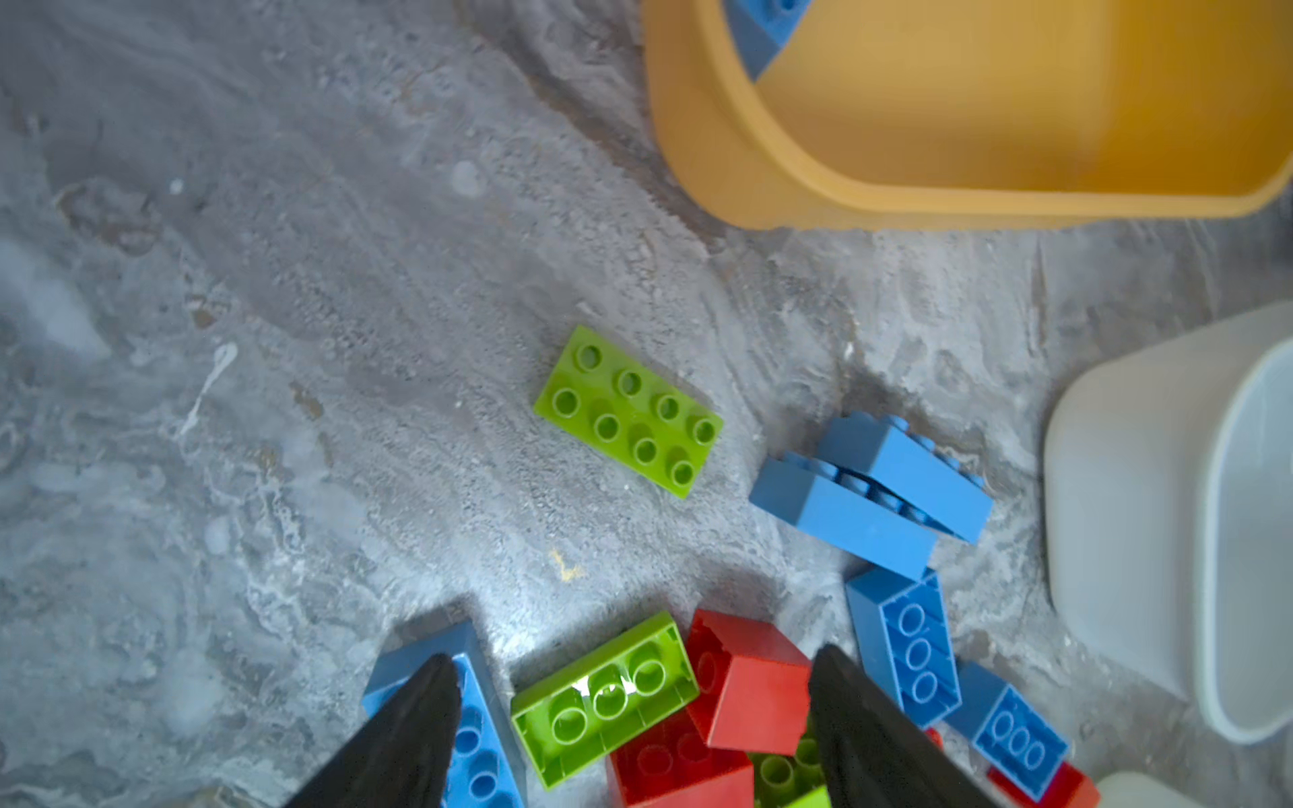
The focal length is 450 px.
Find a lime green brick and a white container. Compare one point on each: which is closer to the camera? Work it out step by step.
Lime green brick: at (603, 396), depth ≈ 15.5 cm
White container: at (1169, 435), depth ≈ 17.7 cm
Compare the depths: 15.5 < 17.7
Closer: lime green brick
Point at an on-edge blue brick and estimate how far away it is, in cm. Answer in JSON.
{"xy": [900, 615], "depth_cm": 18.7}
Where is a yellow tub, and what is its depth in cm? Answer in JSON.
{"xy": [926, 113], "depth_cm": 18.7}
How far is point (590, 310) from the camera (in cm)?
16.1
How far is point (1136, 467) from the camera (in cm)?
18.7
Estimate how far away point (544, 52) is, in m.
0.15
